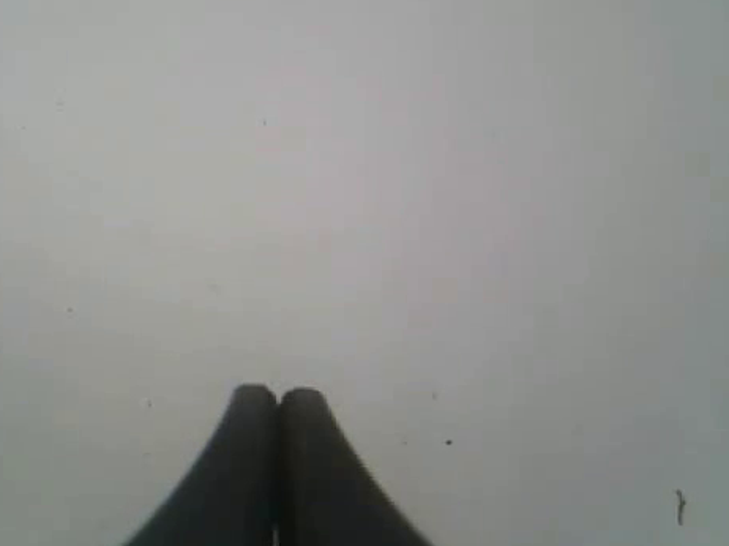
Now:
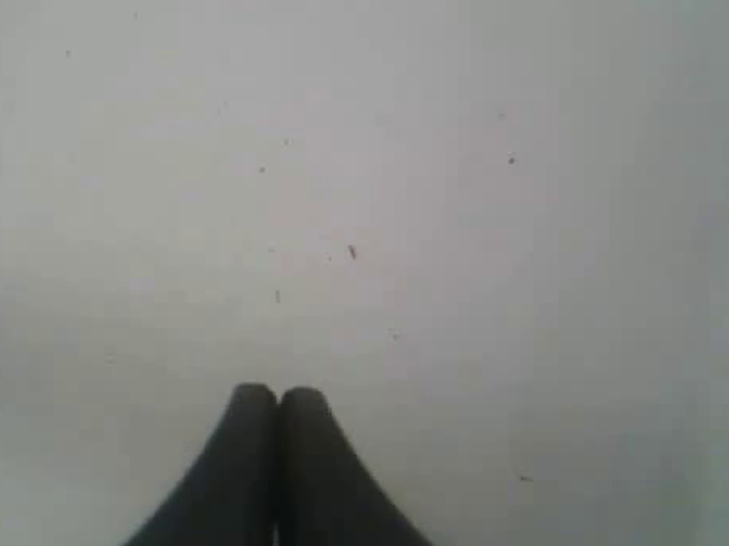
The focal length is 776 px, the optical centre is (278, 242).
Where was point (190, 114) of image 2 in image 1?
[128, 405]
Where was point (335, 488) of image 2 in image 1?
on the gripper
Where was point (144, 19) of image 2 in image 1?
[85, 309]
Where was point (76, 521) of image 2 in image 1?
out of view
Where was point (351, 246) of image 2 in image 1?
hidden
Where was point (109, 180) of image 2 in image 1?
[39, 480]
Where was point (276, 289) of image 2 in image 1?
out of view
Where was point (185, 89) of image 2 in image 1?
[124, 378]
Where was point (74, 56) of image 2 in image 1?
[12, 348]
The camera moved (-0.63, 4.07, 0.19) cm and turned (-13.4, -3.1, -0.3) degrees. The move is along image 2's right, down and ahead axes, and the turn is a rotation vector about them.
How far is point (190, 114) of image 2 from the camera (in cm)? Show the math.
In image 1: (128, 405)
Lens distortion: small
With the camera's turn undone = (128, 405) rotated by (13.4, 3.1, 0.3) degrees = (174, 220)
Parallax in y = 220 - 114 = 106 px
Pixels from centre = 220 - 242 = -22 px
Depth = (focal length * move down - pixels from centre * move ahead) / parallax = (776 * 4.07 - (-22) * 0.19) / 106 = (3158.32 - (-4.18)) / 106 = 3162.5 / 106 = 29.8 cm
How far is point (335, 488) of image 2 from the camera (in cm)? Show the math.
In image 1: it moves with the camera, so can't triangulate
Depth ~ 8.7 cm
